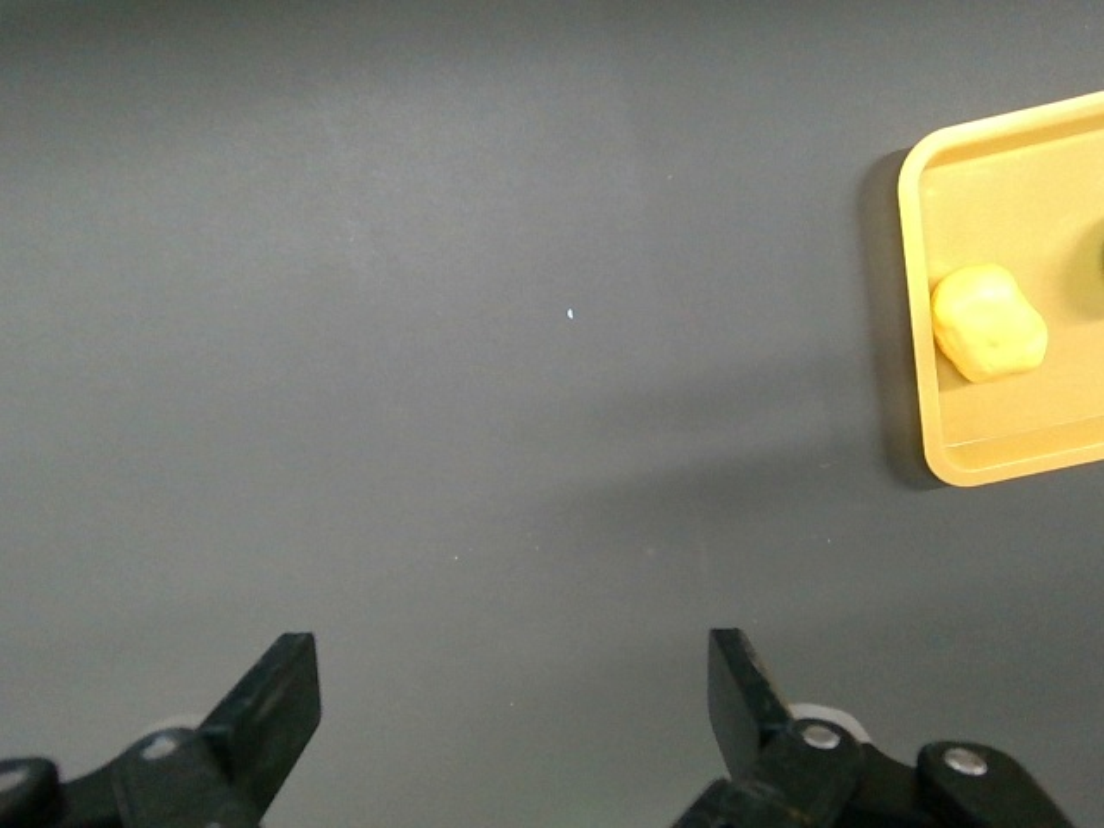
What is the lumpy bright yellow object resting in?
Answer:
A yellow tray
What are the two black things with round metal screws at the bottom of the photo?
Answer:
Gripper fingers
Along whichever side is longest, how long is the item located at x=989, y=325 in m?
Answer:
0.086 meters end to end.
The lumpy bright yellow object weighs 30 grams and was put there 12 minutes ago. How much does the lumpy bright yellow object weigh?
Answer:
30 grams
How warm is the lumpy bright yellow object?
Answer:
Can't tell from the photo
